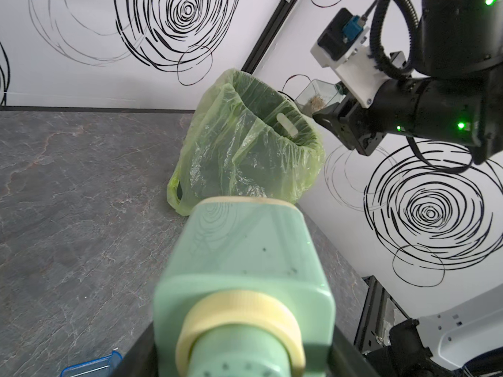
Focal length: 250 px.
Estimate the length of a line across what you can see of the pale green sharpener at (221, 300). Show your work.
True span ~ 5.3 cm
Opposite edges: (153, 300), (333, 300)
Span in pixels = 333 - 153 = 180 px
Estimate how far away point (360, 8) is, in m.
0.644
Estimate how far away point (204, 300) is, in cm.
7.1
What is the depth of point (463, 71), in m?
0.190
